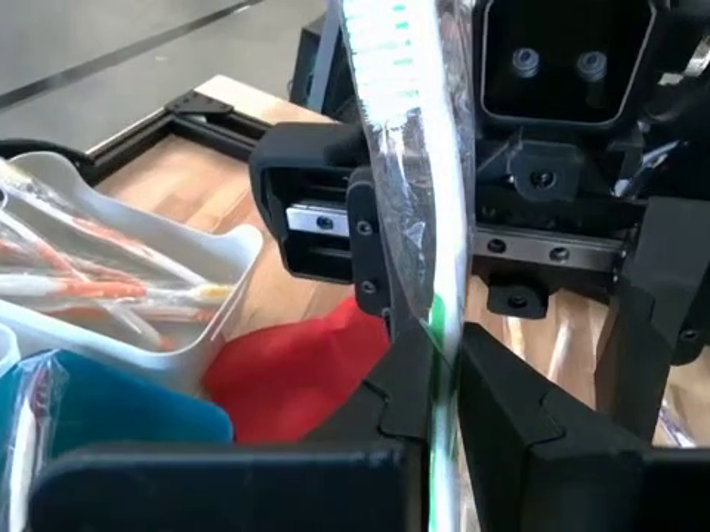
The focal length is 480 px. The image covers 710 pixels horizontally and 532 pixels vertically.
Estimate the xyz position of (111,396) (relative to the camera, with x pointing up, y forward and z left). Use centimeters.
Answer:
(-7.9, 30.1, 14.6)

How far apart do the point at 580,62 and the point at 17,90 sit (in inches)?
99.20

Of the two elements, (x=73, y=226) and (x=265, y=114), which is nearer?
(x=73, y=226)

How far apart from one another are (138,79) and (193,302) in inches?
94.89

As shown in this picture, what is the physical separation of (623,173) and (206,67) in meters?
2.861

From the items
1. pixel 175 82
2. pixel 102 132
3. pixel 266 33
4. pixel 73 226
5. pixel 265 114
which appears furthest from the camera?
pixel 266 33

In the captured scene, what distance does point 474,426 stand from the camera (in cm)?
8.0

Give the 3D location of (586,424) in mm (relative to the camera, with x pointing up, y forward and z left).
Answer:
(-21, 60, -30)

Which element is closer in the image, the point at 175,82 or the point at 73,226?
the point at 73,226

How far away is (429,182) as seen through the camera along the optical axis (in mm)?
97

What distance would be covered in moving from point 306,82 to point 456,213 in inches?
85.25

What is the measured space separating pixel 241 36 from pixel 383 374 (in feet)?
11.191

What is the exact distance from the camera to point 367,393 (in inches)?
2.82

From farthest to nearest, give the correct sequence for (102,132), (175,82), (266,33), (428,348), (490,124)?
(266,33), (175,82), (102,132), (490,124), (428,348)

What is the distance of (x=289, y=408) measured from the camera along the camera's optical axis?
1.155ft

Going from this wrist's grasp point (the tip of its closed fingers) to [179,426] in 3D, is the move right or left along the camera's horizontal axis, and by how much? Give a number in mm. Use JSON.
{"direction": "left", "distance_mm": 126}

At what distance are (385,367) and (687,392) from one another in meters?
0.545

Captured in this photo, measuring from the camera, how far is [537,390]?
0.070m

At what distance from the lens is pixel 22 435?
255 mm

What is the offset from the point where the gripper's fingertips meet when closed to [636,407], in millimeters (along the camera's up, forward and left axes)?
(-14, 2, -49)

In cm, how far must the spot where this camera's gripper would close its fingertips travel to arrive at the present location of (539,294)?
7.8

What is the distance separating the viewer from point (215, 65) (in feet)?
8.868

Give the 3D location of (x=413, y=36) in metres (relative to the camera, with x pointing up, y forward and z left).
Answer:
(0.045, 0.094, -0.012)

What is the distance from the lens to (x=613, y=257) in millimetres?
147

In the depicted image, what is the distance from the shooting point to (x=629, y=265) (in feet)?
0.408

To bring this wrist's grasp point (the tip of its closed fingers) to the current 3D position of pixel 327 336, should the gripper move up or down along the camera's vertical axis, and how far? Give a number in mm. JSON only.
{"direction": "down", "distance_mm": 35}

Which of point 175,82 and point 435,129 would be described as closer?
point 435,129
